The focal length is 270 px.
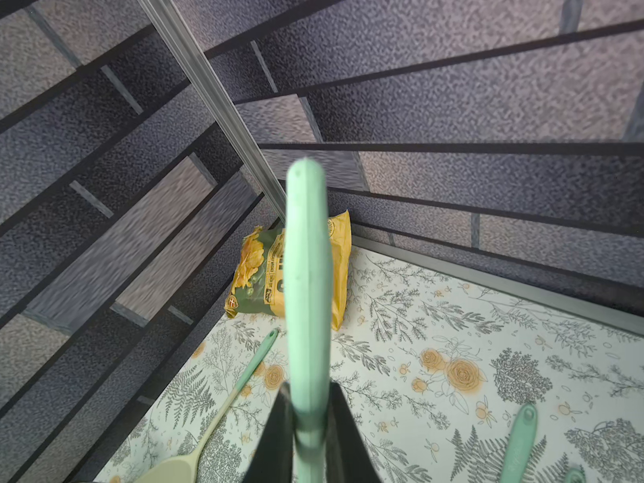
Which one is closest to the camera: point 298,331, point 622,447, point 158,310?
point 298,331

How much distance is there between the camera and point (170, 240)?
52.3cm

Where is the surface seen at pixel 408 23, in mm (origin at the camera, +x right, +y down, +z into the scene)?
(84, -199, 272)

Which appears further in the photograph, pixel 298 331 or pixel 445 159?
pixel 445 159

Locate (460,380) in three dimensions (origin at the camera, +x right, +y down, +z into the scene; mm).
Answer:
(178, 169, 363)

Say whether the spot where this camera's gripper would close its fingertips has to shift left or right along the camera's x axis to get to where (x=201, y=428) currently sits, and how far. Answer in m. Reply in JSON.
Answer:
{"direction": "left", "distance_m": 0.202}

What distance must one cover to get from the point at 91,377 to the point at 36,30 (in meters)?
0.51

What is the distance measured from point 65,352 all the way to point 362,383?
1.628ft

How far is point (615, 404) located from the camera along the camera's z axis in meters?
0.30

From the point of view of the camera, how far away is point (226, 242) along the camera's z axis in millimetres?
623

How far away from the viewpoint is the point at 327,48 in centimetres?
33.8

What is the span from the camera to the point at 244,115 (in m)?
0.54

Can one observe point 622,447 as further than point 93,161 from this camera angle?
No

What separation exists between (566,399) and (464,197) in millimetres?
243

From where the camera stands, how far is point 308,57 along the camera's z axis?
0.36 metres

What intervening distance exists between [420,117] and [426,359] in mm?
302

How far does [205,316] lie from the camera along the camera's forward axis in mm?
620

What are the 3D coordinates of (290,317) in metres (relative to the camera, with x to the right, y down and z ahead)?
(-0.008, 0.017, 0.063)

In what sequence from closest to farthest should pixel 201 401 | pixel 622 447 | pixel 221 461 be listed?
pixel 622 447 < pixel 221 461 < pixel 201 401

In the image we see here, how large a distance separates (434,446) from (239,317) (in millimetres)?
403

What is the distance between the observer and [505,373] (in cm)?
35.1

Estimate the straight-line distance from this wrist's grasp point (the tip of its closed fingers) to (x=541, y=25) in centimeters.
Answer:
30.5

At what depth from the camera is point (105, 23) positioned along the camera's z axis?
38.7cm

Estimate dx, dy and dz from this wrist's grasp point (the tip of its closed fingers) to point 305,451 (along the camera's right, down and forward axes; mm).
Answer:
(0, 7, -15)

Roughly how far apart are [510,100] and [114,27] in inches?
21.42

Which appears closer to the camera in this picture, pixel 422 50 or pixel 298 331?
pixel 298 331

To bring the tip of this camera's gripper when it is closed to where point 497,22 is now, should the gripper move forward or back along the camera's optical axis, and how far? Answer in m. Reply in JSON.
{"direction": "forward", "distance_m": 0.143}
